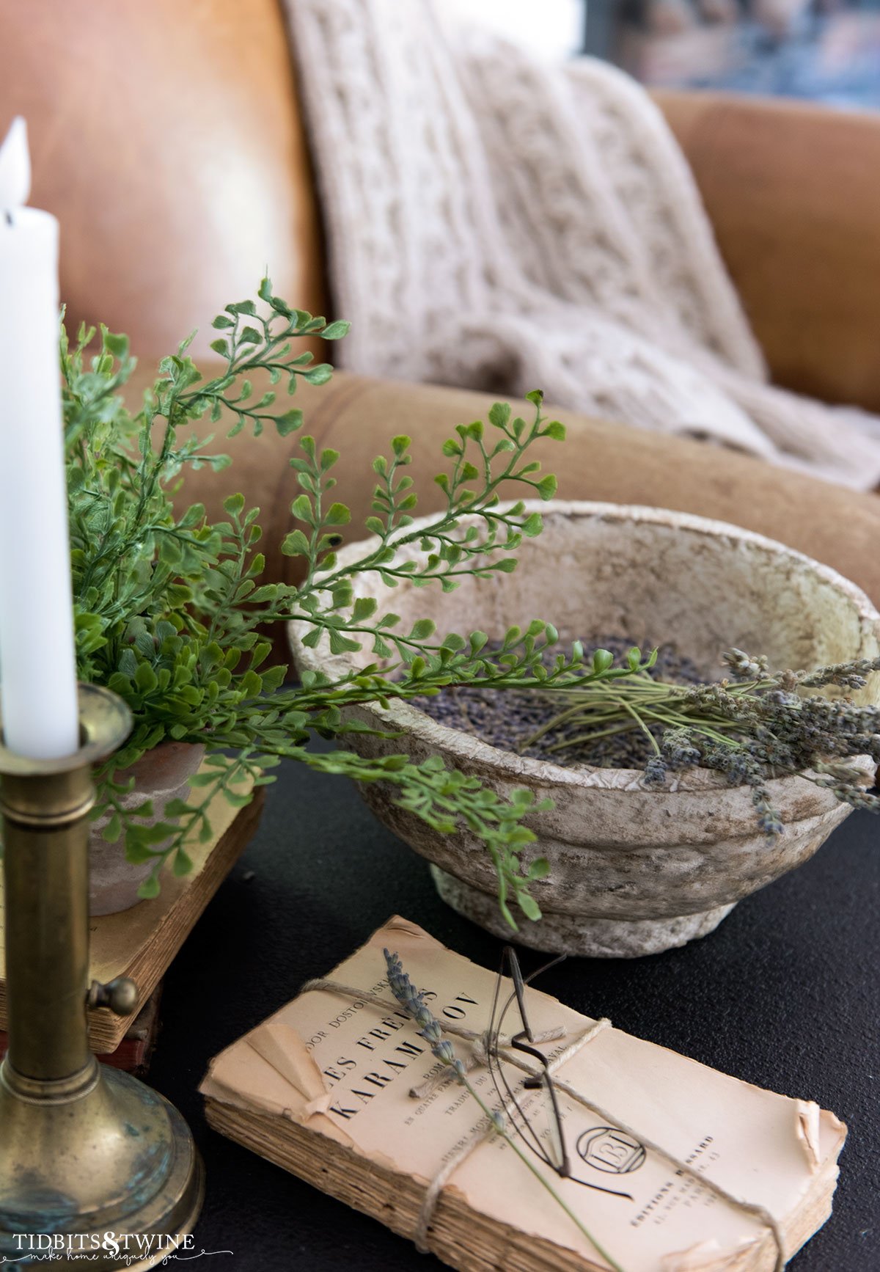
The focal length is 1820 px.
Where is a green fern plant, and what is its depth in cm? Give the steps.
Pixel: (219, 599)
Opposite edges: (61, 350), (545, 869)
Apparent size = sqrt((545 - 61)**2 + (869 - 350)**2) = 710 px
Physical size ~ 26.7 cm
Depth = focal length * physical size / apparent size = 1820 * 26.7 / 710 = 68.4 cm
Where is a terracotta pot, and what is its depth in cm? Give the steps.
Pixel: (154, 786)
Opposite edges: (92, 913), (180, 742)
Apparent size = sqrt((180 - 92)**2 + (913 - 742)**2) = 192 px
Physical size ~ 7.6 cm
Depth = focal length * physical size / apparent size = 1820 * 7.6 / 192 = 72.0 cm
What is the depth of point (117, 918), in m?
0.73
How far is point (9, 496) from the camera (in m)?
0.54
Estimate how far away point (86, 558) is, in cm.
67.0
